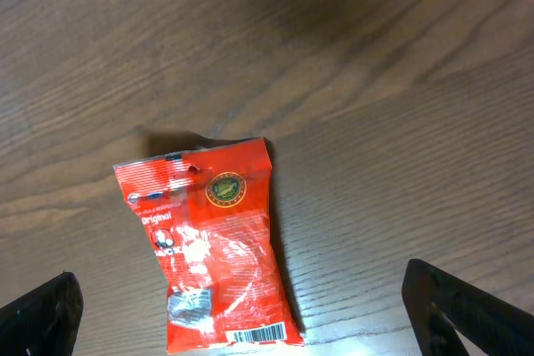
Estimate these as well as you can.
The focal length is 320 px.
To line the gripper up with the packet, it needs to move 2.8 centimeters to the left.
The packet lies ahead of the gripper tips, along the gripper axis, by 13.4 centimeters.
